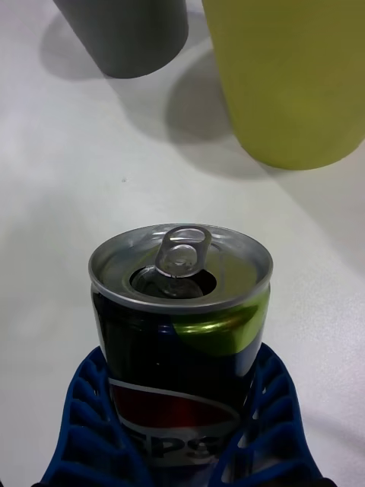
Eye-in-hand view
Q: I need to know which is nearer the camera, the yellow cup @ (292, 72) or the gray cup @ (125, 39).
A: the yellow cup
